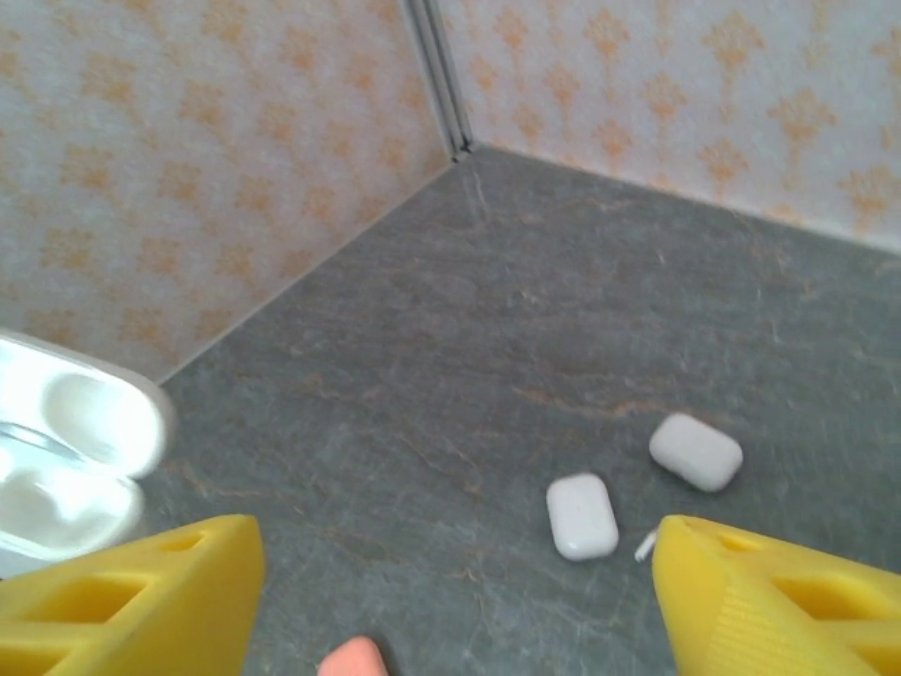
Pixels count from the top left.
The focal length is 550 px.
Operator: Does the TCP fall short of the white case at [86, 423] after 1 centimeter along its heading?
Robot: Yes.
Operator: What would it take, sideways and vertically, for the arm to point at the white case at [86, 423]? No need to be exact.
Robot: Left: 8 centimeters, up: 0 centimeters.
